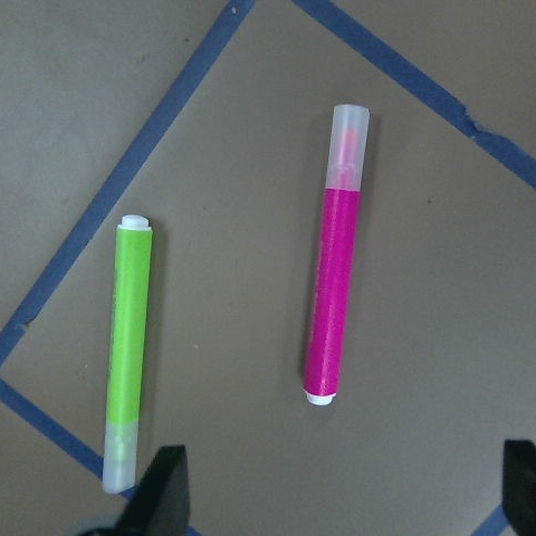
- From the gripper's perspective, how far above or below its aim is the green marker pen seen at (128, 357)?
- up by 8 mm
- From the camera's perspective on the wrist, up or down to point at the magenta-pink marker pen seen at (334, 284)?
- up
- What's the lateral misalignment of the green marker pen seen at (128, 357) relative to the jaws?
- left by 92 mm
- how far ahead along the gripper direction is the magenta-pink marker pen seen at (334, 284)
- ~68 mm
